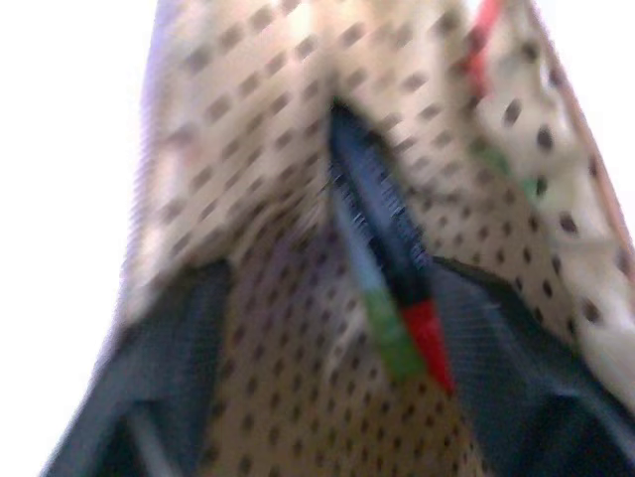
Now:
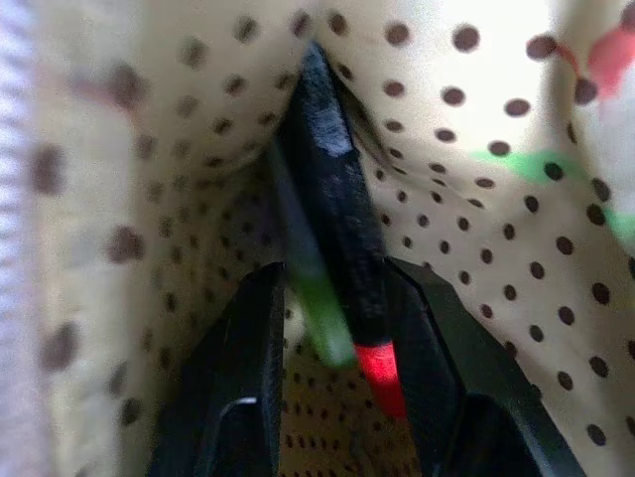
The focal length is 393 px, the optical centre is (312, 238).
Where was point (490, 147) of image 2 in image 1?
[481, 205]
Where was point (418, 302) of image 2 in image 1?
on the gripper
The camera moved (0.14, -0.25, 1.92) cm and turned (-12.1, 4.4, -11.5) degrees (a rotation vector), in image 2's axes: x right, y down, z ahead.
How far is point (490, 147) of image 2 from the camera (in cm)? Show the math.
Match in image 1: (481, 205)
Lens distortion: small
With the camera's turn undone = (481, 205) rotated by (12.1, -4.4, 11.5) degrees = (463, 154)
Shift in x = 463 − 490 = -27 px
Pixels from centre = 463 − 312 = 151 px
Depth = (focal length × move right − pixels from centre × move ahead) / shift = (393 × 0.14 − 151 × 1.92) / (-27) = (55.02 − 289.92) / (-27) = -234.9 / (-27) = 8.7 cm
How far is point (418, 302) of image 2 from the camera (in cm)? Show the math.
Match in image 1: it moves with the camera, so can't triangulate
Depth ≈ 7.5 cm
